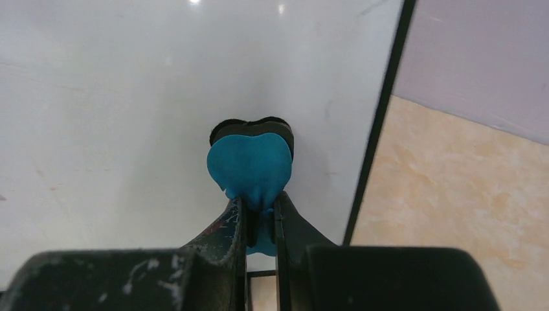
> Tell me how far into the scene the spot at pixel x=410, y=79 sits, measured from the camera.
271 millimeters from the camera.
> I need to know: is the spot at pixel x=399, y=86 over 160 millimeters from the camera?
Yes.
> Taking the spot at pixel x=148, y=273 as the reference, how far behind it is the spot at pixel x=341, y=177 in depth?
The spot at pixel x=341, y=177 is farther by 220 millimeters.
> camera to the spot at pixel x=513, y=270 distance pls
Roughly 238 millimeters from the viewpoint.
> The spot at pixel x=399, y=86 to the spot at pixel x=510, y=129, how far?
Estimated: 126 millimeters.
